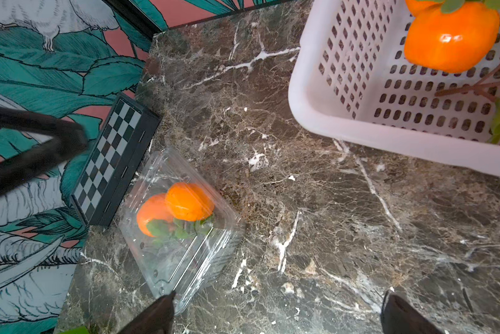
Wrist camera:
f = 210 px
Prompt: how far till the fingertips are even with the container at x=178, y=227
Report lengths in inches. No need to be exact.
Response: 8 inches

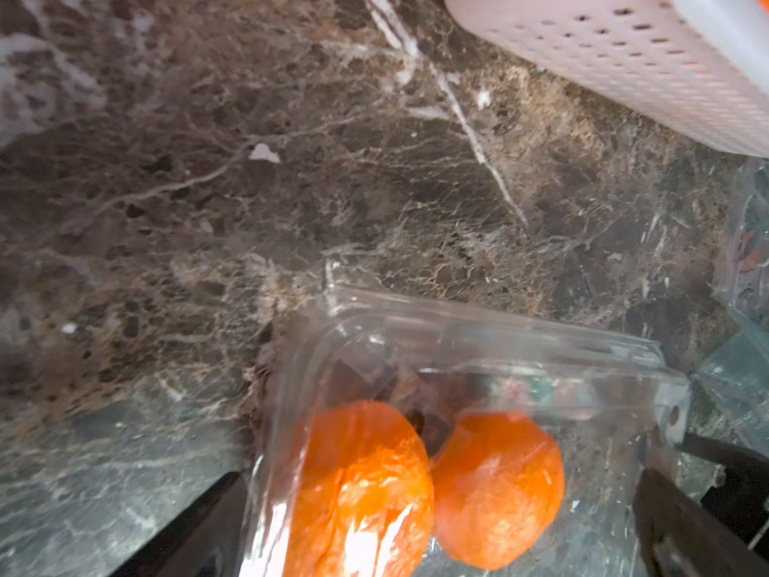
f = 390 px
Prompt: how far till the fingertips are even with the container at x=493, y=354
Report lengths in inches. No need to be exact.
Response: 4 inches

